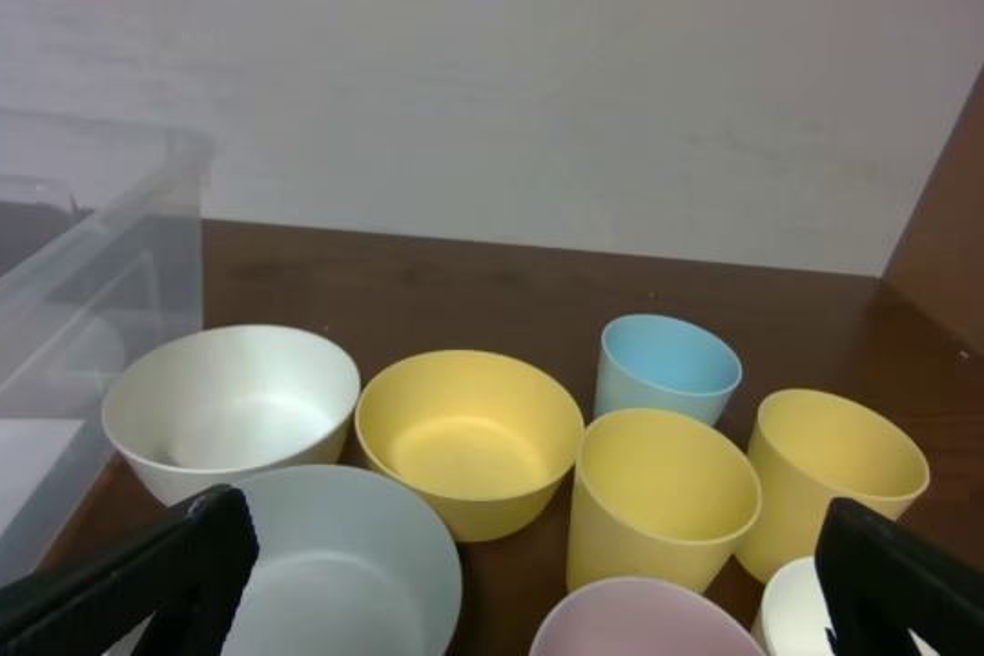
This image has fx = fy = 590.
Operator: To get to the yellow bowl seen at column 469, row 421, must the blue cup seen at column 671, row 367 move right or left in the picture?
Robot: left
Operator: Toward which side of the frame must the yellow cup seen at column 667, row 500 be moved to get to the container seen at column 71, row 190? Say left or right.
Robot: left
Operator: Would the fingertips end up short of the yellow bowl seen at column 469, row 421 if the gripper moved forward exactly 11 centimetres?
Robot: yes
Operator: After a forward step of 13 centimetres, would the gripper's fingertips sit short of the blue cup seen at column 671, row 367?
Robot: yes
Operator: In this photo, would you say the container seen at column 71, row 190 is down or up from the yellow cup seen at column 667, row 500?
Robot: up
